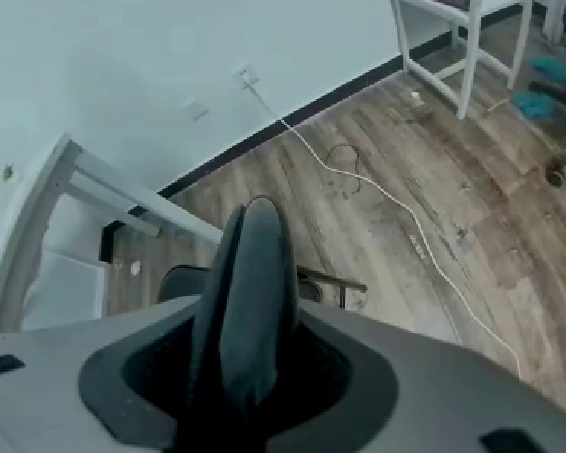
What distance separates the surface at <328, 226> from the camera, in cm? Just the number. 90.5
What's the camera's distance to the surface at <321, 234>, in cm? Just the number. 91.0
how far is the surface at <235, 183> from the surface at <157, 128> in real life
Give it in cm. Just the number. 50.0
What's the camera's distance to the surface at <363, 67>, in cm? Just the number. 79.8
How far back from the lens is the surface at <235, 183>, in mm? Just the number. 1210
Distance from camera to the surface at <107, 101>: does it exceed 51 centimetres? Yes
